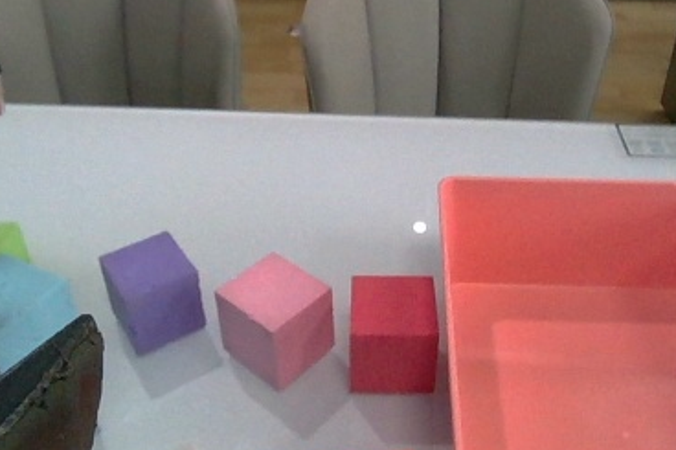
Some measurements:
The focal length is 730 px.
1. Find the left/right offset of the blue block at (32, 300) relative to the tips of the gripper. (in cm) Tell me briefly.
Around 22 cm to the left.
2. I need the approach-axis distance from the fingertips to the blue block at (32, 300). (in cm) Tell me briefly.
Estimated 31 cm.
